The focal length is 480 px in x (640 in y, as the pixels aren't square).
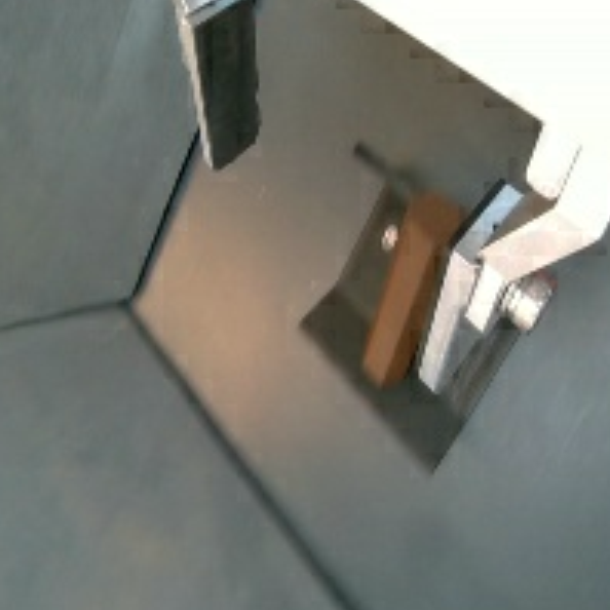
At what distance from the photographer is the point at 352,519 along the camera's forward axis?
370 mm

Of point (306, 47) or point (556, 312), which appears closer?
point (556, 312)

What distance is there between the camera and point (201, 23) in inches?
5.55

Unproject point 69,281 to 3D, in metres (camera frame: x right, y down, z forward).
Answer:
(-0.225, -0.016, 0.457)

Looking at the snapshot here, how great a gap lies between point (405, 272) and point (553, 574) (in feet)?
0.59

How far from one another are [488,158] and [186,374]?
0.29 m

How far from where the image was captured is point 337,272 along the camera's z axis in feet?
1.22

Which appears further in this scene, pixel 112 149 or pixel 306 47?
pixel 112 149

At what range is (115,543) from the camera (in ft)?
1.24

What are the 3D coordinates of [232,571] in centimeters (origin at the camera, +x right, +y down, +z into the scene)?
(-5.7, 15.8, 37.2)

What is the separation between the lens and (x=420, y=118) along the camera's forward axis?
1.125 ft

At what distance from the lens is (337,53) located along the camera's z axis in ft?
1.22

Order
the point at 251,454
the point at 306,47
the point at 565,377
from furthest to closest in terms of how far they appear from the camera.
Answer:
the point at 251,454, the point at 306,47, the point at 565,377

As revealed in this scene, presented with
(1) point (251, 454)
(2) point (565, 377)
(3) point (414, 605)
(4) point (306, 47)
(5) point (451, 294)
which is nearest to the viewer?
(5) point (451, 294)

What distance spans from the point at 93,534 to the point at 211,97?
0.33 m

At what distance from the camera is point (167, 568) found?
14.61 inches

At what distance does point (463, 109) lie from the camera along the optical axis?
1.080 ft

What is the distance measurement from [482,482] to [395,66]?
0.749ft

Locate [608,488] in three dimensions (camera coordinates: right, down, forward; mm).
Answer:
(186, 84, 290)

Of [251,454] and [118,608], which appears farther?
[251,454]

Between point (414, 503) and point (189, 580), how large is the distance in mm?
179

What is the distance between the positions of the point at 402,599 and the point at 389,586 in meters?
0.01

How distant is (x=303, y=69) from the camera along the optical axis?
15.15 inches
